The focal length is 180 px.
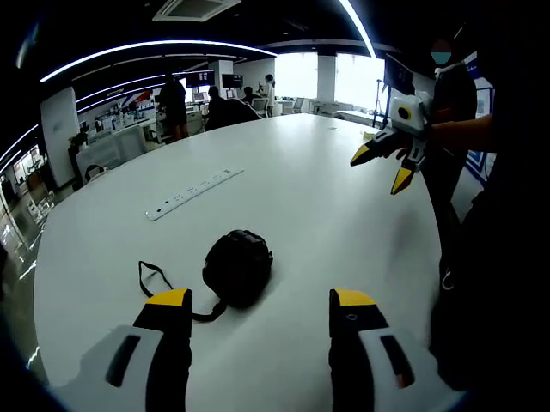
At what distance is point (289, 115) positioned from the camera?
5.314 ft

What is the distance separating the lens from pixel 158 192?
1.413ft

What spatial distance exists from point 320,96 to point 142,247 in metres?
5.897

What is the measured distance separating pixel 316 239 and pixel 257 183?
0.227 m

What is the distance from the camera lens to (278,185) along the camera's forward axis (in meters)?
0.454

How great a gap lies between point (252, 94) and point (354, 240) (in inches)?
162.25

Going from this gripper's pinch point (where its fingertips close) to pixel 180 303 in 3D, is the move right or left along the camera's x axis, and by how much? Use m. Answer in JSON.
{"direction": "left", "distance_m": 0.053}

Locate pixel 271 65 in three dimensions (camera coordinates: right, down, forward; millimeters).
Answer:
(84, -5036, 4938)

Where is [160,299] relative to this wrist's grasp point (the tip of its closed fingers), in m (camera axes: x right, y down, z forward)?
(-0.066, -0.006, -0.034)

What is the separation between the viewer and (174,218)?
0.346m

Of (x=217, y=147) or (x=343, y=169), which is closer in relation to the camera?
(x=343, y=169)

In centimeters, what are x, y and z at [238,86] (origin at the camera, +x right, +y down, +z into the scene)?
(-75.8, -306.1, 375.3)

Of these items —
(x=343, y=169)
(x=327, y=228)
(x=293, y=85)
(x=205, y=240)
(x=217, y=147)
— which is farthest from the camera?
(x=293, y=85)

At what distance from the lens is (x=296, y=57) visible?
4.322 metres

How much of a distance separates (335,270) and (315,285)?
0.042 metres

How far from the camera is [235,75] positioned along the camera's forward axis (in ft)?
11.750

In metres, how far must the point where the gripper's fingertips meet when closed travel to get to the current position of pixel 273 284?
0.129

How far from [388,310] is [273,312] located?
6.53 inches

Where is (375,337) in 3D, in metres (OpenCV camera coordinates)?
(0.045, 0.054, 0.051)

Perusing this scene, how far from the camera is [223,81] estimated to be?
339.3cm

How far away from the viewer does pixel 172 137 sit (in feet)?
8.466

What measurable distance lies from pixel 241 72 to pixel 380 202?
25.011 ft

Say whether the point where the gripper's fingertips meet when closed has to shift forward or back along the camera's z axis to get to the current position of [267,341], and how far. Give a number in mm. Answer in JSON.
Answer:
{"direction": "forward", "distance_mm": 55}

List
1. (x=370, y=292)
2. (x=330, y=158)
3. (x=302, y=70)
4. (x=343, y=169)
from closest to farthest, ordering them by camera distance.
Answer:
(x=370, y=292) → (x=343, y=169) → (x=330, y=158) → (x=302, y=70)

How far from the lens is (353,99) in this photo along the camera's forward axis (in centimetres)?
413.2

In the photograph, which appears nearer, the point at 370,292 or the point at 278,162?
the point at 370,292

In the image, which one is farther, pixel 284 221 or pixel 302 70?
pixel 302 70
